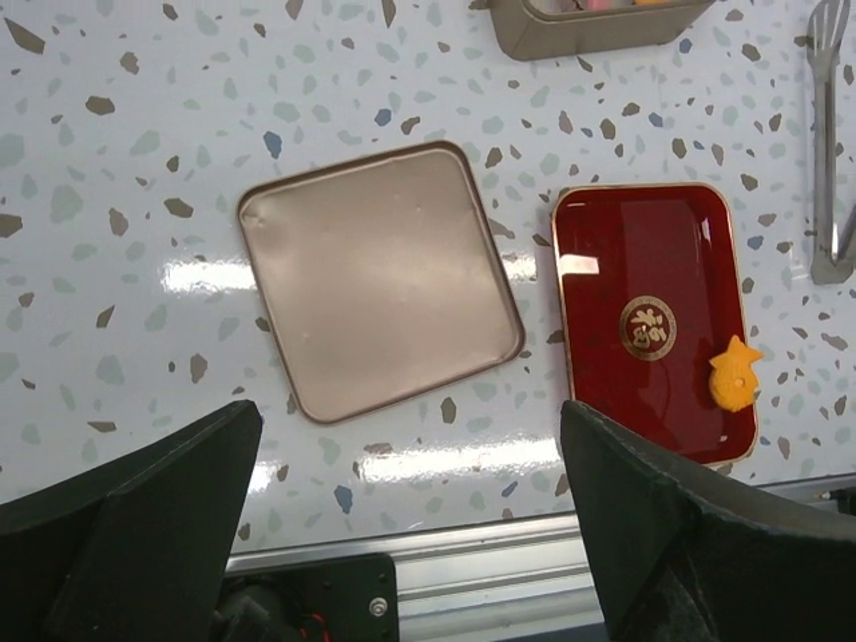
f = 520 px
<question>Is the tan square lid located at (381, 280) over 11 centimetres across? (yes/no)</question>
<answer>yes</answer>
<question>Which horizontal direction does the red tray located at (646, 266) take toward the tan square lid located at (381, 280) in this image, right or left?</question>
<answer>left</answer>
